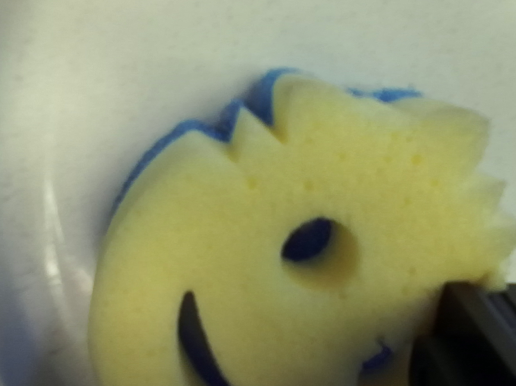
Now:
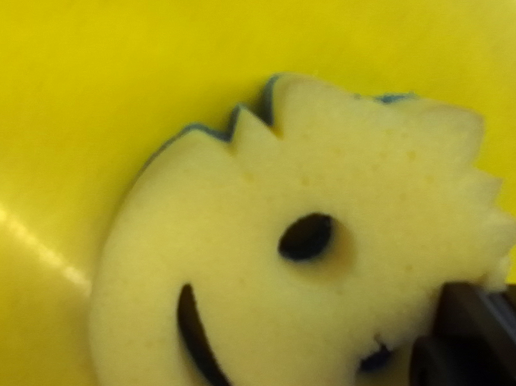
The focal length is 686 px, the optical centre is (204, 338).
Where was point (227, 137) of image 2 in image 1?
moved
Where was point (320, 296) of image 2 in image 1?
moved
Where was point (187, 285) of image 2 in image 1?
moved
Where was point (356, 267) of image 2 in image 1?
moved
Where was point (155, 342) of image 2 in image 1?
moved
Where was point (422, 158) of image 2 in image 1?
moved
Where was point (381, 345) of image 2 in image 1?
moved
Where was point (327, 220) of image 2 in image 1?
moved
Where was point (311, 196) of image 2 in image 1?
moved
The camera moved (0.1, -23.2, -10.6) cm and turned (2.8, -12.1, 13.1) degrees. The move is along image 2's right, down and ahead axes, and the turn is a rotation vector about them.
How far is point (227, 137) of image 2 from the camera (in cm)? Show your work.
Same point in image 1: it moved, so can't triangulate
Estimated depth ≈ 15.8 cm
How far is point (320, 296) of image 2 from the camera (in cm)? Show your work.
Same point in image 1: it moved, so can't triangulate
Estimated depth ≈ 15.7 cm
